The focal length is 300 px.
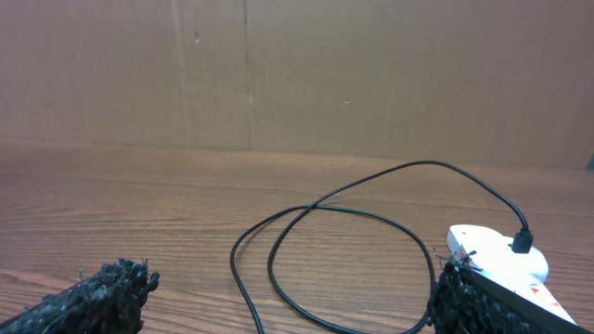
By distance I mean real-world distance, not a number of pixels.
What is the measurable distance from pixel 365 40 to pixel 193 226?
16.85 inches

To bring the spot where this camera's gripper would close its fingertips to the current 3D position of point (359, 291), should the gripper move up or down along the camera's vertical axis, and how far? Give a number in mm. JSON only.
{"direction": "down", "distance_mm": 99}

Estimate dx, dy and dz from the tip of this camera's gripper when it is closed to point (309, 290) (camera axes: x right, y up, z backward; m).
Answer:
(0.016, -0.098, -0.223)

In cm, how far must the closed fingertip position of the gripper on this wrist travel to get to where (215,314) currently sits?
23.8

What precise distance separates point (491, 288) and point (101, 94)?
2.495 ft

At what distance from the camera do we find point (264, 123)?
62.9cm

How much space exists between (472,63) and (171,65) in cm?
57.0

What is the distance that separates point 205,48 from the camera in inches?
22.89

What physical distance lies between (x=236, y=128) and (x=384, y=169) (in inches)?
12.40

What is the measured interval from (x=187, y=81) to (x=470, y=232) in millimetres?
559

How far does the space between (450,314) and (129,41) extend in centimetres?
69.2

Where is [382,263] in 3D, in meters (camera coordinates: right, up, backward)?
(0.104, -0.116, -0.355)

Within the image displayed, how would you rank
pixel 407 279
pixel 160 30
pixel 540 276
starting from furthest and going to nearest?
pixel 160 30, pixel 407 279, pixel 540 276

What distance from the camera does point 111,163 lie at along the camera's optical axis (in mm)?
589

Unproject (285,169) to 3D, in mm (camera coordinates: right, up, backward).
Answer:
(-17, -7, -574)

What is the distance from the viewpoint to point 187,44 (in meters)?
0.58

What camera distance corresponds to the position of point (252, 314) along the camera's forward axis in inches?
10.90

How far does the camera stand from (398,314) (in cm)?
29.3

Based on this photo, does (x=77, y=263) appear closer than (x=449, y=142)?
Yes

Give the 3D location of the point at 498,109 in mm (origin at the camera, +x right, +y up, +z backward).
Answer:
(383, 106, -559)

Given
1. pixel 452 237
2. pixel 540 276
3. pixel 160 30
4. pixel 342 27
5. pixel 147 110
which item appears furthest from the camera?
pixel 147 110

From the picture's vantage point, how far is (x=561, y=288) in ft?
1.06

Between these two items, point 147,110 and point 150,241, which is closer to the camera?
point 150,241

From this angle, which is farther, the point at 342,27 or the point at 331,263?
the point at 342,27

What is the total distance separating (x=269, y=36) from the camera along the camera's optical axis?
1.832 ft

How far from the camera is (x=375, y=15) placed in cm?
52.2

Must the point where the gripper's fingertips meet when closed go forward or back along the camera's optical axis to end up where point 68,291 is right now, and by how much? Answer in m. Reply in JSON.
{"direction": "back", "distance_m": 0.027}
